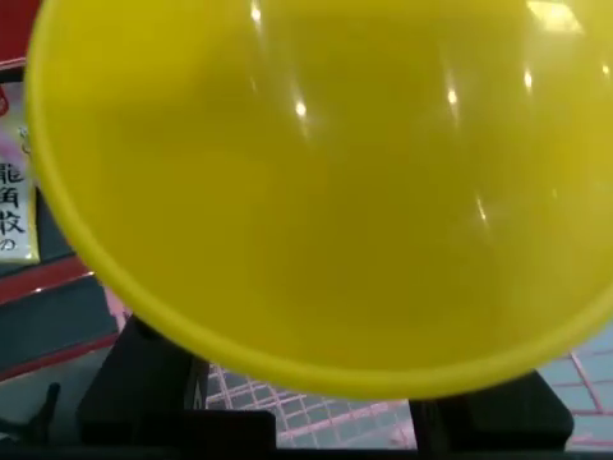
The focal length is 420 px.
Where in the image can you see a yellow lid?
(342, 179)

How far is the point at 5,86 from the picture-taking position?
413mm

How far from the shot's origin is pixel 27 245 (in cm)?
53.3

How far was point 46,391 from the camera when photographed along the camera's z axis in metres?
0.917

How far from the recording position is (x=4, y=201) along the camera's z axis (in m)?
0.536

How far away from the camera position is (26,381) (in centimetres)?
90.7

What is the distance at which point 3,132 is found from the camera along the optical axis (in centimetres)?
43.6

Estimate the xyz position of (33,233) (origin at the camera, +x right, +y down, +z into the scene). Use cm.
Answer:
(-37.6, 0.5, 54.2)

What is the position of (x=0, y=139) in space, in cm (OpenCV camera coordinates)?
(-34.5, -10.2, 44.0)

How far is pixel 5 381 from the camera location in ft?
2.947

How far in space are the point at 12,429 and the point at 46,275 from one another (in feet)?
1.970

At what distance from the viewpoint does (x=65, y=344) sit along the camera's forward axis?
33.86 inches
